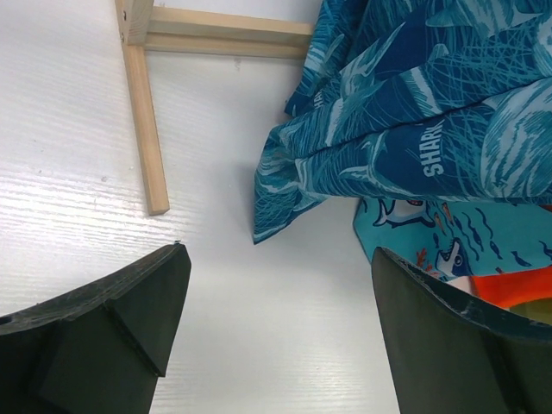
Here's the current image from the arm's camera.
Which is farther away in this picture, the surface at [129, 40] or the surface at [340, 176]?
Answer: The surface at [129, 40] is more distant.
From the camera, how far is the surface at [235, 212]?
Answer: It's about 12.5 inches away.
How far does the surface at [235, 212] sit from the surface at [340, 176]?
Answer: Estimated: 6.0 inches.
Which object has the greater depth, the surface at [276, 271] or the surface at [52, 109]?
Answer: I think the surface at [276, 271].
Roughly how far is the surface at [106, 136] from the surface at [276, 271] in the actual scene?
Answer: ~6.8 inches
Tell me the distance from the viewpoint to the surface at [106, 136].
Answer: 11.0 inches or so.
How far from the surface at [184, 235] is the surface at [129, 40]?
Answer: Just about 5.9 inches.
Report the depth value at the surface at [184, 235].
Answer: The depth is 11.6 inches.
